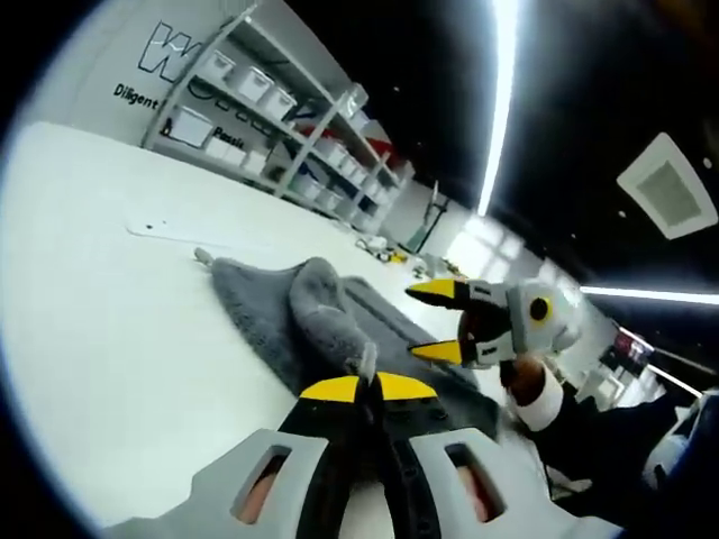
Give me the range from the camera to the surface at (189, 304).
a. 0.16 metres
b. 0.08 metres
a

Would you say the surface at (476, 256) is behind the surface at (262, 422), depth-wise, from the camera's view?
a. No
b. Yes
b

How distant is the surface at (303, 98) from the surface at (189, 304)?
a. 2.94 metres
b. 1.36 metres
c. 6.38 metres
a

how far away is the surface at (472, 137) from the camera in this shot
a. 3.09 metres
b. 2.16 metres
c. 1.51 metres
a

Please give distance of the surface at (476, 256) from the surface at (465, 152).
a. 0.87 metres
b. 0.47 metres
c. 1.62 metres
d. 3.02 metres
d

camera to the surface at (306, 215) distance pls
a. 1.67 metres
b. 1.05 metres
b

